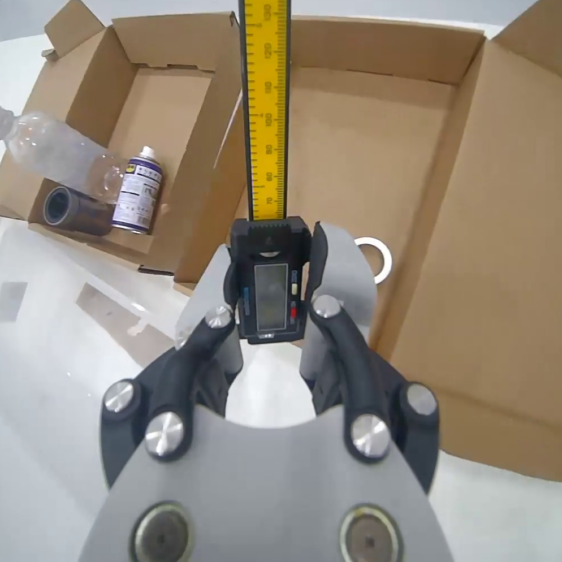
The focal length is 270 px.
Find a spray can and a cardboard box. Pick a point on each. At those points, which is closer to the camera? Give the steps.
Spray can: at (144, 173), depth ≈ 34.1 cm
Cardboard box: at (488, 160), depth ≈ 21.4 cm
Compare the depths: 21.4 < 34.1
Closer: cardboard box
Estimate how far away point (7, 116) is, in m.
0.238
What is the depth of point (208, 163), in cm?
34.3
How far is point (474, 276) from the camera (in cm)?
20.8
